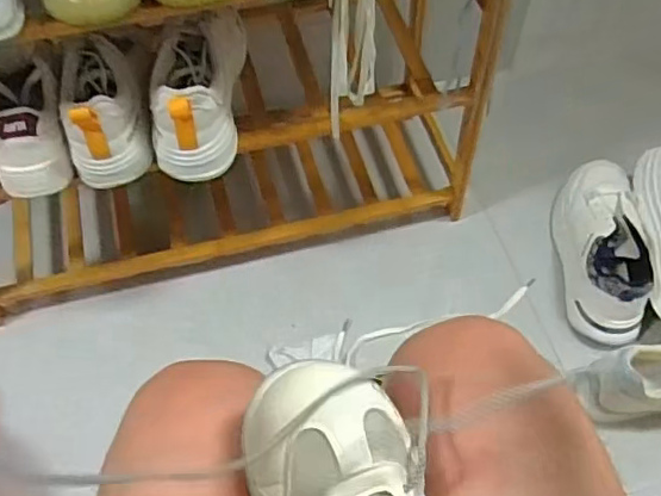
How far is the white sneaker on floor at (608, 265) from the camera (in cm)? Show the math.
Edges: (584, 163), (619, 345)
Physical size ~ 26.3 cm
Apparent size = sqrt((619 - 584)**2 + (345 - 163)**2) = 185 px
Focal length ~ 670 px
Depth = focal length * physical size / apparent size = 670 * 26.3 / 185 = 95.2 cm
